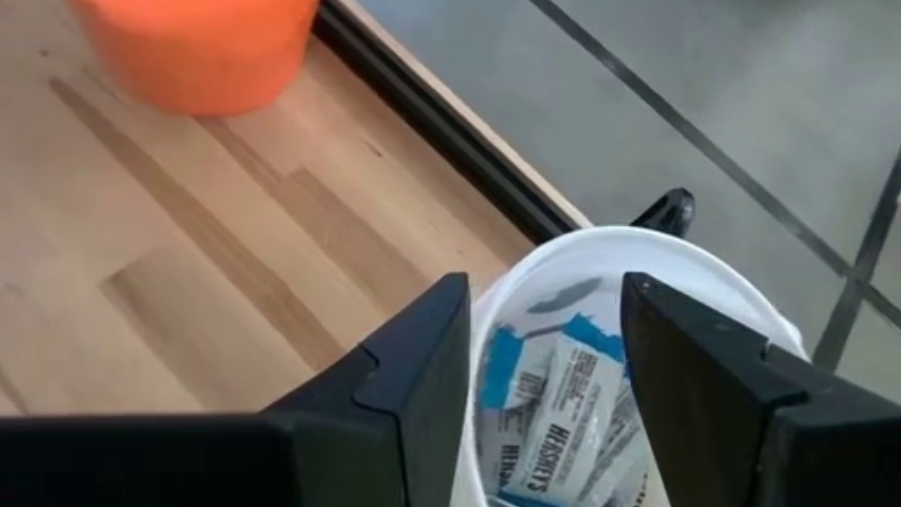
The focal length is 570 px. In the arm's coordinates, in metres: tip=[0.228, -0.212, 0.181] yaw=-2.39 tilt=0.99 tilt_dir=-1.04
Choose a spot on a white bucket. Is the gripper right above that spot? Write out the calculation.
White bucket: pixel (754, 295)
Spot straight below the gripper: (389, 459)
Gap right in the picture ≈ 0.125 m
Gap up in the picture ≈ 0.052 m
Picture right, in the arm's axes = (cos(yaw), sin(yaw)) = (cos(-2.39), sin(-2.39)) = (-0.731, -0.683)
Picture up, in the arm's axes = (-sin(yaw), cos(yaw)) = (0.683, -0.731)
Move = gap right * picture right + gap up * picture up = 0.125 * (-0.731, -0.683) + 0.052 * (0.683, -0.731) = (-0.056, -0.123) m
New position = tip + move = (0.228, -0.212) + (-0.056, -0.123) = (0.172, -0.335) m
Length of the move = sqrt((-0.056)^2 + (-0.123)^2) = 0.135 m
Lined up (within 0.02 m)? 0.135 >= 0.02, so no
